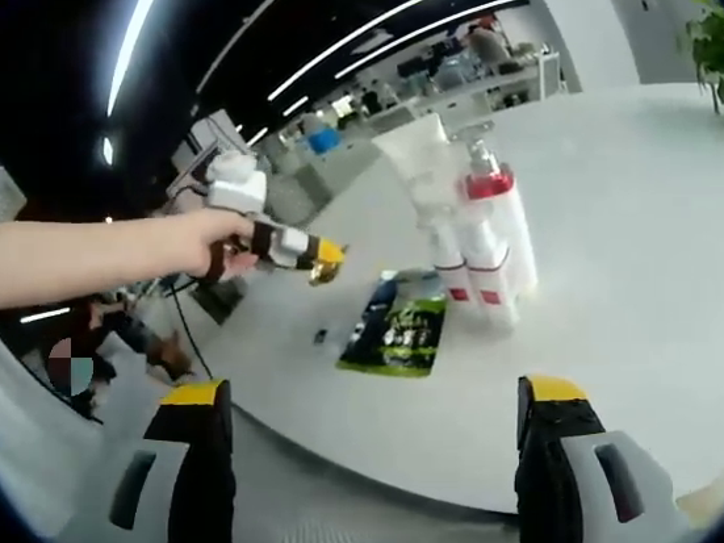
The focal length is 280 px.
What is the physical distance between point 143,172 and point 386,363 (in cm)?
91.3

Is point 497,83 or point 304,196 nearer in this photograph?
point 497,83

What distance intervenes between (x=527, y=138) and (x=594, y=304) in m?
0.53

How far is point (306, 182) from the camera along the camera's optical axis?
11.471ft

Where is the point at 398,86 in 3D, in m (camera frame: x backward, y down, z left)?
(-4.040, -3.219, -0.615)

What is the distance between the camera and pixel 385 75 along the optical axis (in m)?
3.95

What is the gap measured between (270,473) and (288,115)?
5189 millimetres

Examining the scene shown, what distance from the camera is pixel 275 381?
344 mm

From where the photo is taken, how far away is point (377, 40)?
3515 millimetres

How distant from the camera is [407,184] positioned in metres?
0.23

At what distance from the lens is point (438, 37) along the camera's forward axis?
343.0 cm

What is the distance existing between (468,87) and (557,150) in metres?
2.46

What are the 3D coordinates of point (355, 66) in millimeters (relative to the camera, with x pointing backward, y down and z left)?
(-3836, -3508, 147)

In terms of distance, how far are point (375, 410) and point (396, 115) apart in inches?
79.65

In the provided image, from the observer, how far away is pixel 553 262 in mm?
248

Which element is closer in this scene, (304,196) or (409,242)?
(409,242)

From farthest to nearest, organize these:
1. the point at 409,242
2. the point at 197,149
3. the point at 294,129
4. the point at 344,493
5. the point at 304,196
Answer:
the point at 294,129
the point at 304,196
the point at 197,149
the point at 409,242
the point at 344,493

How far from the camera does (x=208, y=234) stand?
245mm

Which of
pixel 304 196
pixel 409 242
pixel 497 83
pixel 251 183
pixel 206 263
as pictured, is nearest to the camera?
pixel 206 263

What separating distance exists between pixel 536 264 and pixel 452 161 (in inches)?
6.12

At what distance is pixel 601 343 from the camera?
0.15 m

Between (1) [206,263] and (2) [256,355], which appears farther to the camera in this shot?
(2) [256,355]

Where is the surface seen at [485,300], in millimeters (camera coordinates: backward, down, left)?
(-207, 24, -98)
